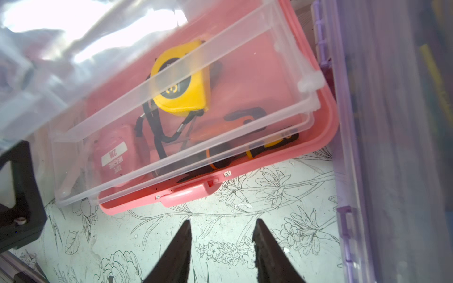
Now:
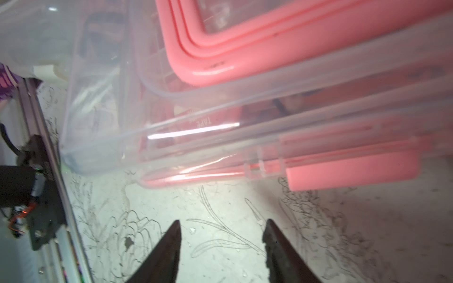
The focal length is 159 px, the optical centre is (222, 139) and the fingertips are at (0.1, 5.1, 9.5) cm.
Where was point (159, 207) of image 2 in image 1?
[115, 240]
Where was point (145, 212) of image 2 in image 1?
[109, 252]
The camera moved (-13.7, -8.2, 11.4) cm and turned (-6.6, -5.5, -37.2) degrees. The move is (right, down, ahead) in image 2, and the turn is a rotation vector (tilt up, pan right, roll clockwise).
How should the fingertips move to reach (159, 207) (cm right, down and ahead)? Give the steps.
Match in image 1: (115, 240)
Lens distortion: small
Without the rotation = (115, 240) rotated by (6.6, 5.5, 37.2) degrees = (109, 141)
Disparity in y = 141 − 207 = -66 px
Pixels from centre = 141 − 139 = 2 px
Depth = (focal length × move down − pixels from centre × move ahead) / disparity = (159 × (-8.2) − 2 × 11.4) / (-66) = (-1303.8 − 22.8) / (-66) = -1326.6 / (-66) = 20.1 cm
Right of the camera ≈ -7.9 cm
Down from the camera ≈ 8.0 cm
From the fingertips = (right, down, depth) − fingertips = (-7.9, 8.0, 20.1) − (0.1, 5.1, 9.5) = (-8.0, 2.9, 10.6) cm
Between the fingers? no
